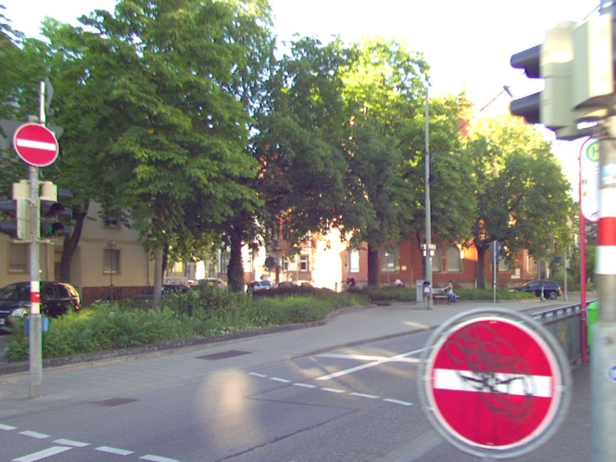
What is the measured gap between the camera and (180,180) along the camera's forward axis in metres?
14.4

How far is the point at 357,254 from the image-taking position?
53940mm

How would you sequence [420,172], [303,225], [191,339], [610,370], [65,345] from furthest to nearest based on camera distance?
[420,172]
[303,225]
[191,339]
[65,345]
[610,370]

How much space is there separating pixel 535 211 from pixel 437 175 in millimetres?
9375

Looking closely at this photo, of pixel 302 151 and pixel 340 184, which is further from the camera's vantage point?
pixel 340 184

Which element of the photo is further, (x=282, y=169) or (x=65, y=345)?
(x=282, y=169)

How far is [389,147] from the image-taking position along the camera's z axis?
24544 millimetres

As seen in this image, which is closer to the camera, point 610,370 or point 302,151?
point 610,370

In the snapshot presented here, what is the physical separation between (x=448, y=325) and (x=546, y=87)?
1423 cm

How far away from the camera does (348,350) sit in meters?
11.8

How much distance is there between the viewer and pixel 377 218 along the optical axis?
75.7 feet

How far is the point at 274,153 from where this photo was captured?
818 inches

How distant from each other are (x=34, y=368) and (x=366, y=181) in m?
17.7

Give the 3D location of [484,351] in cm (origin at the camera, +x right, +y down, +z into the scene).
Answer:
(339, 225, 1072)

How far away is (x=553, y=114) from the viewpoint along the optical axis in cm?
293

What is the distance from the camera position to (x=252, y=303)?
52.8ft

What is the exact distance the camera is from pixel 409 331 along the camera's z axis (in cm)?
1533

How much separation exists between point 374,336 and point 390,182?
16.0m

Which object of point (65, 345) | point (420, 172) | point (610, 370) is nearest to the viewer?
point (610, 370)

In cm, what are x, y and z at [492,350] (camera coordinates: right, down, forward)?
(358, 225, 1082)

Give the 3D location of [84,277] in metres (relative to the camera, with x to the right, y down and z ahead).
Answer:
(-14.07, 2.86, 36.83)

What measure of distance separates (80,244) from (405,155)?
20866 millimetres

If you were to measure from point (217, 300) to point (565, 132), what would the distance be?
562 inches
